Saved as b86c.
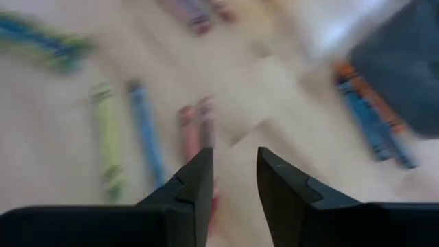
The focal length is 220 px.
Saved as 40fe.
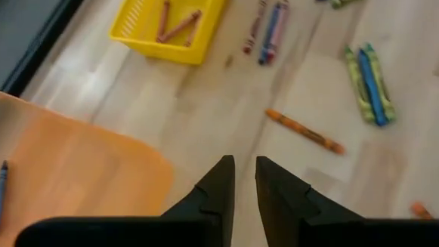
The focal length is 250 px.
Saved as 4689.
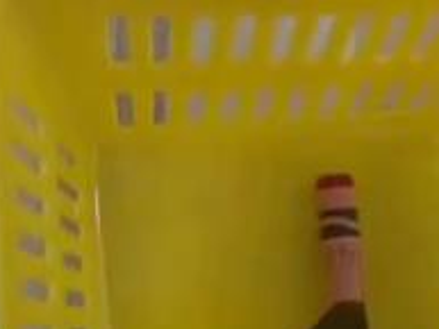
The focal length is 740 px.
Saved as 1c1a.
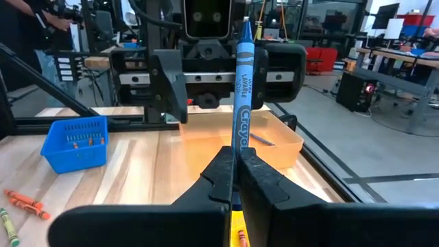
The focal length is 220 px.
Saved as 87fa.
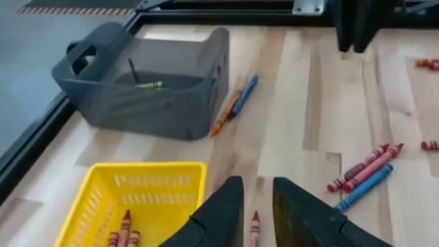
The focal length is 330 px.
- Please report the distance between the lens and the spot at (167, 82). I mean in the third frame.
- around 142 mm
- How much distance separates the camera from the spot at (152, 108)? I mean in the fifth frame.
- around 377 mm
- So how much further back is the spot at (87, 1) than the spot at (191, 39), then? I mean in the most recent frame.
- around 2338 mm
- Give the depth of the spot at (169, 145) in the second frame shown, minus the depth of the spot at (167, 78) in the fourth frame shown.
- 110 mm
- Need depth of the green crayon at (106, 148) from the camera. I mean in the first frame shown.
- around 176 mm
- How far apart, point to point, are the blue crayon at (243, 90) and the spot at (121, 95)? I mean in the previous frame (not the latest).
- around 160 mm
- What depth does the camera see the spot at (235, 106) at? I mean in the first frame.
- around 201 mm
